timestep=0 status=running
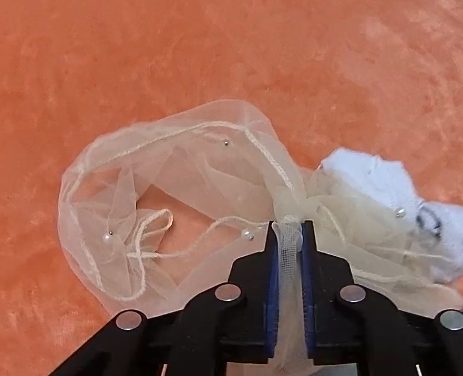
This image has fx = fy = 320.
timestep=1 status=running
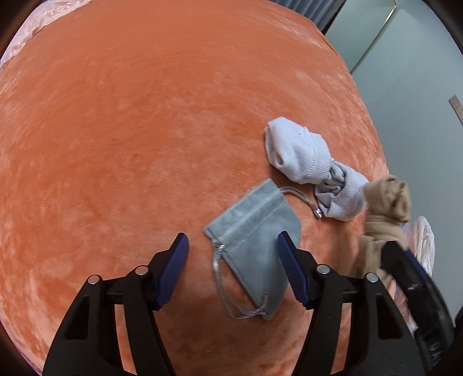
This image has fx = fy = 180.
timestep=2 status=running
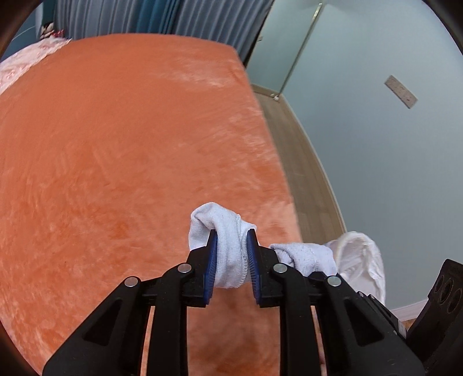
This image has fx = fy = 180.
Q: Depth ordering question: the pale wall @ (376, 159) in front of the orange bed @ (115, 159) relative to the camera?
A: no
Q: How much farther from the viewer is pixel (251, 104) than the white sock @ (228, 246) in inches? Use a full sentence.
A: The depth of pixel (251, 104) exceeds that of the white sock @ (228, 246) by 16.4 in.
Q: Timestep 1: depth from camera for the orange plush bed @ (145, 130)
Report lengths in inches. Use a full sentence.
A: The orange plush bed @ (145, 130) has a depth from the camera of 5.5 in.
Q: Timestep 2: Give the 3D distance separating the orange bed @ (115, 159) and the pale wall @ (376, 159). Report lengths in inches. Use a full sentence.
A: The distance separating the orange bed @ (115, 159) and the pale wall @ (376, 159) is roughly 47.4 in.
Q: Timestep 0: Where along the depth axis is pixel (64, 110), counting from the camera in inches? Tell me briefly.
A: Measured from the camera, pixel (64, 110) is 8.4 in away.
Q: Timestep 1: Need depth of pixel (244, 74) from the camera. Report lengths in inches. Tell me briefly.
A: The depth at pixel (244, 74) is 8.0 in.
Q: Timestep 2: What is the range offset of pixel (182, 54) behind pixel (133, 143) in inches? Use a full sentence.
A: With pixel (133, 143) set to zero depth, pixel (182, 54) sits at 13.0 in.
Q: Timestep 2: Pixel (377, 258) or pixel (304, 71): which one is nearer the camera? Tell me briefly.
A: Depth-wise, of pixel (377, 258) and pixel (304, 71), the nearer is pixel (377, 258).
